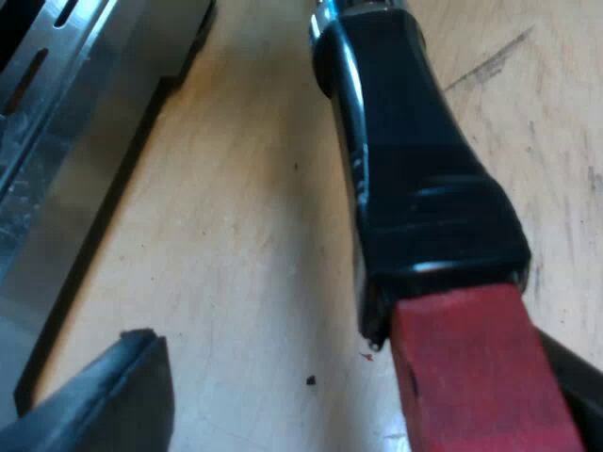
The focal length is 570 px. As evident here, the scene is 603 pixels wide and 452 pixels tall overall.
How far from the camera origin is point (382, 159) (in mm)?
95

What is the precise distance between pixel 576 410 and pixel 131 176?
233 mm

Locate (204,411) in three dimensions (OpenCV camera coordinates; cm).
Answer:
(-3.9, 6.4, 21.4)

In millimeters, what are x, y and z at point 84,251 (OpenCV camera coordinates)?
(-99, 5, 253)

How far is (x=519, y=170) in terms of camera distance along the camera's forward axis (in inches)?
10.19

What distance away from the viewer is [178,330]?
0.760 feet

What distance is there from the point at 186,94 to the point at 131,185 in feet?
0.201

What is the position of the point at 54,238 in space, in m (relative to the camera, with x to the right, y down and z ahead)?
(-0.093, -0.001, 0.211)

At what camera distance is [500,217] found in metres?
0.086

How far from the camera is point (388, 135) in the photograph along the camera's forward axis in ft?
0.326

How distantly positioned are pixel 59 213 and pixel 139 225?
4.9 cm

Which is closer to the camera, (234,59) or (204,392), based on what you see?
(204,392)

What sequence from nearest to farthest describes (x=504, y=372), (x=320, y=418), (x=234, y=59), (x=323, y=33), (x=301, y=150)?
(x=504, y=372)
(x=323, y=33)
(x=320, y=418)
(x=301, y=150)
(x=234, y=59)

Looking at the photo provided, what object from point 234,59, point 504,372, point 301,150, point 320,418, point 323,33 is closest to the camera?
point 504,372

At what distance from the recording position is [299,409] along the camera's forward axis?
8.36 inches

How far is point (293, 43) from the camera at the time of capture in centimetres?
31.2

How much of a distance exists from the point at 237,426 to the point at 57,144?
0.410 feet

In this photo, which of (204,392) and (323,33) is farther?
(204,392)

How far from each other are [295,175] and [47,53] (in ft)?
0.377

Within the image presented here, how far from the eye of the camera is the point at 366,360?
0.220m

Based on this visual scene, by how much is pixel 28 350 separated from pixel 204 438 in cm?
7.0

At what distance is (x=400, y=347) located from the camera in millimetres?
82

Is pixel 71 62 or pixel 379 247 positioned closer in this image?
pixel 379 247
